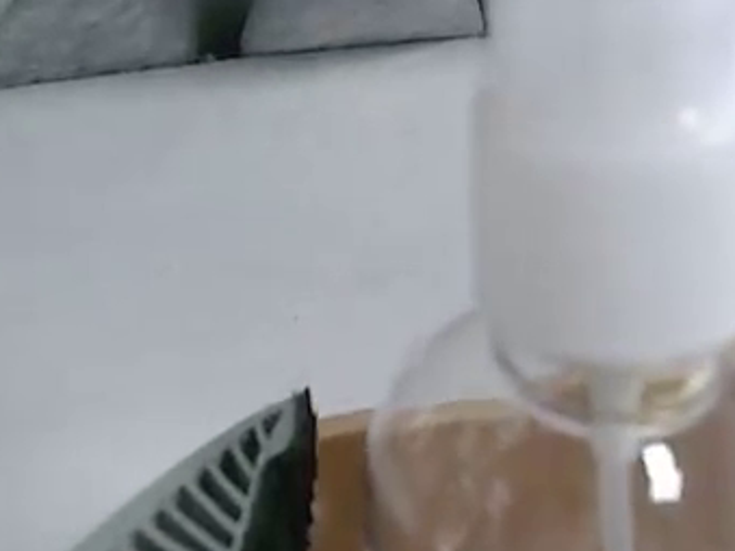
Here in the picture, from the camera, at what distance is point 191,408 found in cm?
20.4

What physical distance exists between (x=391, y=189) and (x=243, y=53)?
76 mm

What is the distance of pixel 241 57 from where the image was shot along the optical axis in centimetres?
30.3

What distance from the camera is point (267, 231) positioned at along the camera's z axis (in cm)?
24.6

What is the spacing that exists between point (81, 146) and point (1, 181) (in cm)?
2.3

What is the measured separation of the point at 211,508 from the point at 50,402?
4.69 inches

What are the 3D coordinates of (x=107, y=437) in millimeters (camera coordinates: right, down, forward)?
(-52, 32, 199)

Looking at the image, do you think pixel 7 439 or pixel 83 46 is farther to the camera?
pixel 83 46

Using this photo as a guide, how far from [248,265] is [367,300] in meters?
0.031

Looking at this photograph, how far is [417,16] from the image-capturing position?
28.9cm

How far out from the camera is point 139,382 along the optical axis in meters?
0.210

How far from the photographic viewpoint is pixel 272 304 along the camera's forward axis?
0.745 feet

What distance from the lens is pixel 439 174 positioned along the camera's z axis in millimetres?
265

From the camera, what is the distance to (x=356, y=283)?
233 millimetres

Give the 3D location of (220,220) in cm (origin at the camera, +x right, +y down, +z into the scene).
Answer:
(-3.7, -1.4, 24.9)

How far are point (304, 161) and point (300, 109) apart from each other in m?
0.025

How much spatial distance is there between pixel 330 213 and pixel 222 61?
0.079 metres

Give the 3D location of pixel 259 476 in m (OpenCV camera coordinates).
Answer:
(-0.011, 0.021, 0.102)

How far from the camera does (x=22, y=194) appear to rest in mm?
254
